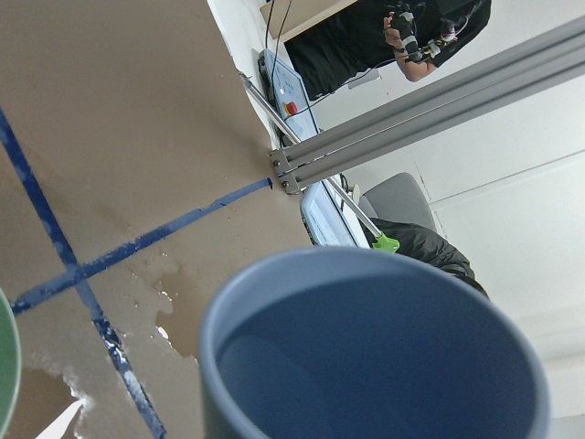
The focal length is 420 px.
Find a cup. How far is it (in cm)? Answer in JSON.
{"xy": [366, 347], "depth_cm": 15.1}
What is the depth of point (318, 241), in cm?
89.1
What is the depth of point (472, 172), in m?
2.389
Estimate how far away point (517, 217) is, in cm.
237.7
